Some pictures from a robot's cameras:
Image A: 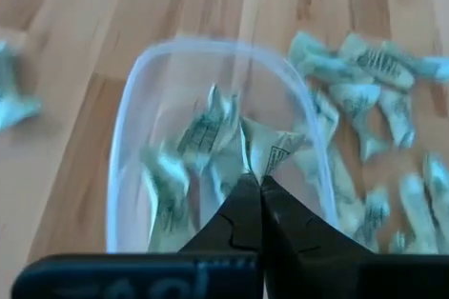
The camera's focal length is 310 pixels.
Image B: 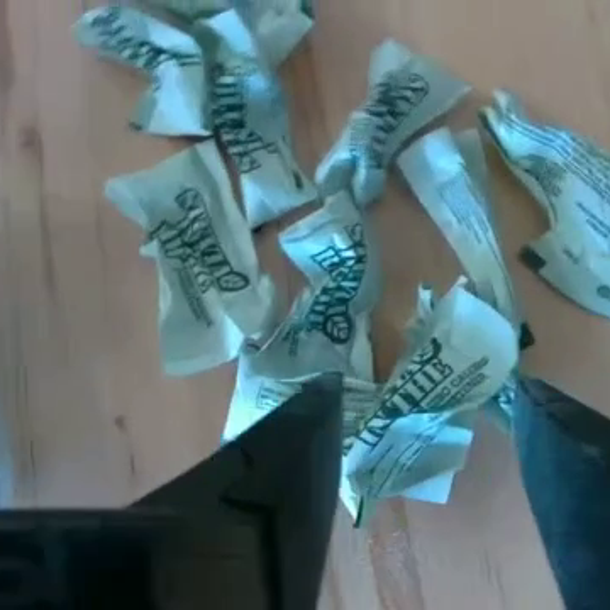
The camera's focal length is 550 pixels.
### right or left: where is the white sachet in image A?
right

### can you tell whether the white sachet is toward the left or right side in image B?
left

